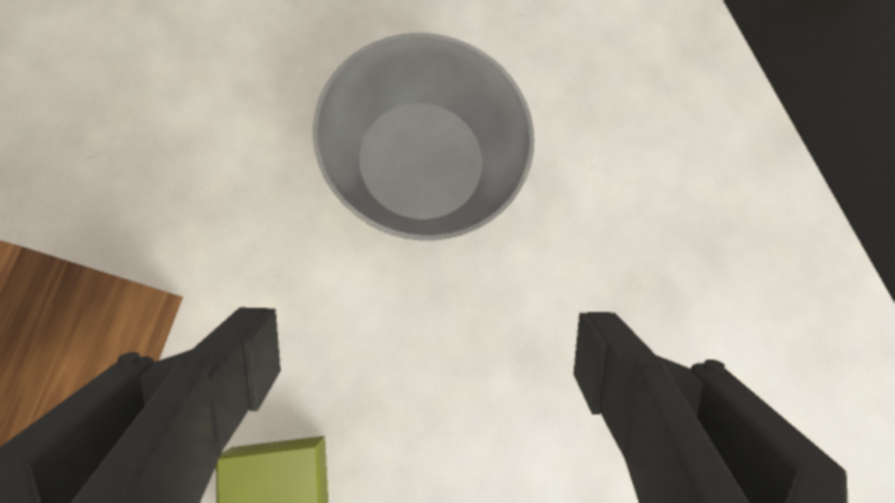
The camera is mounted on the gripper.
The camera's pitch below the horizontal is 77 degrees.
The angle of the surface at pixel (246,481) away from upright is 90 degrees.
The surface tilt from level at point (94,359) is 90 degrees.
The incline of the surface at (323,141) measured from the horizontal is 72 degrees.
